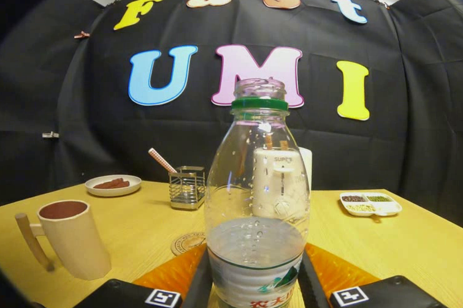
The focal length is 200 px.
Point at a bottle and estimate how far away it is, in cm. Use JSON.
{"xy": [257, 205], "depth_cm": 9.8}
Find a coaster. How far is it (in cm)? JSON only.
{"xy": [192, 239], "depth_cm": 30.0}
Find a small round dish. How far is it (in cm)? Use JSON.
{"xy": [118, 191], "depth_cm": 48.5}
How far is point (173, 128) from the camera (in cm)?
71.2
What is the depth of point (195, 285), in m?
0.086
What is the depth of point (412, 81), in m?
0.683
